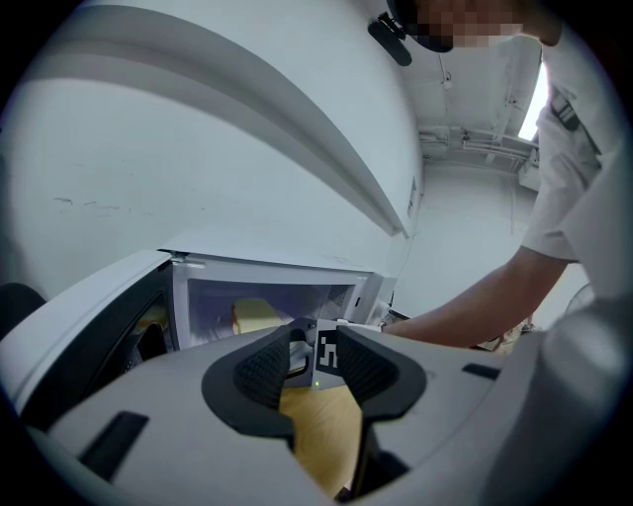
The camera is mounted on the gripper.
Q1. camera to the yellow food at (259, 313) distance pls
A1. Around 12.9 inches.

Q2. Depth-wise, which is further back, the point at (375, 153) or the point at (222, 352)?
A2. The point at (375, 153).

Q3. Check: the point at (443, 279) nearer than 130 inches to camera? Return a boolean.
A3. True

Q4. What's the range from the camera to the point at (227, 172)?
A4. Around 16.7 inches.

